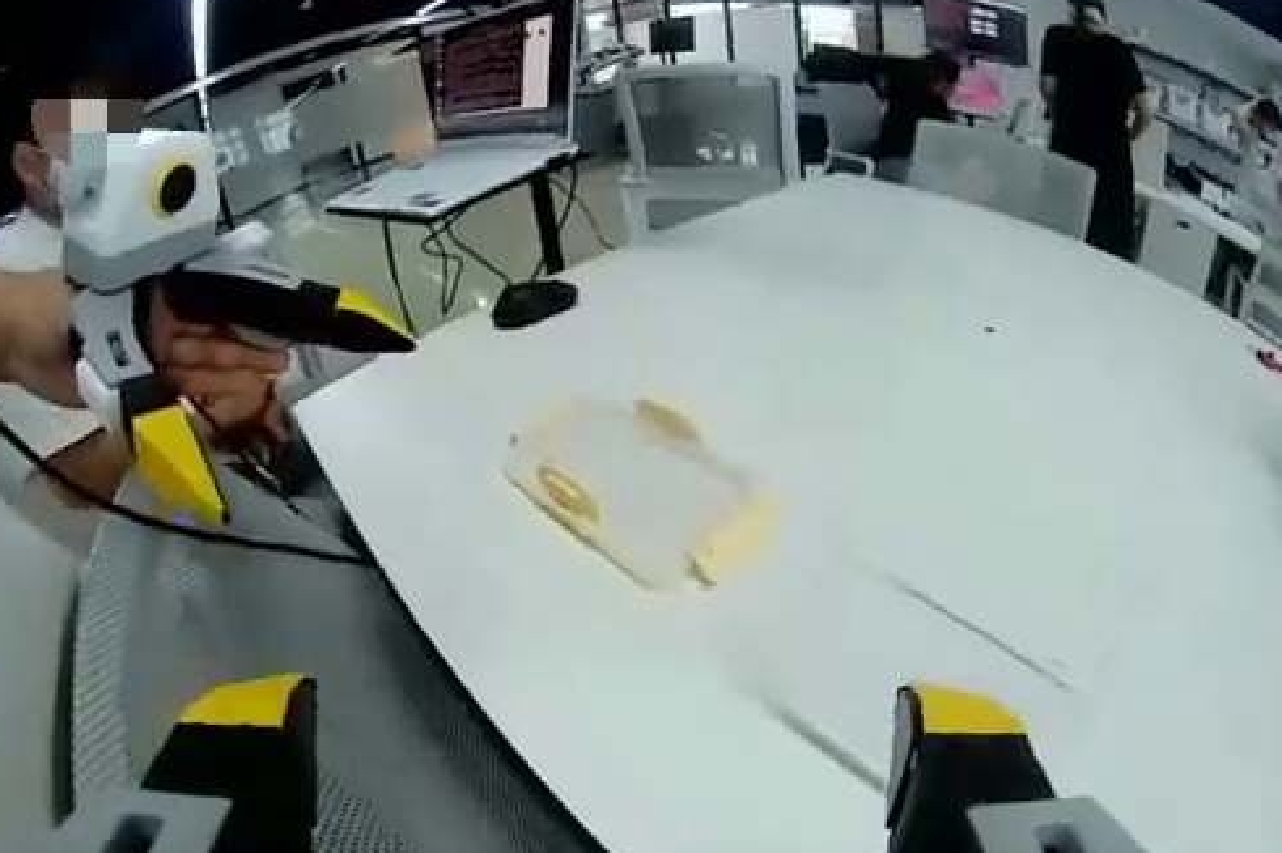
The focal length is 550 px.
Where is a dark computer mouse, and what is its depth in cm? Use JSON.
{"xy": [529, 302], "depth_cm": 59.9}
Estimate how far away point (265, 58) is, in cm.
329.7
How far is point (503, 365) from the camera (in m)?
0.54
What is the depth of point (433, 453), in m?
0.44
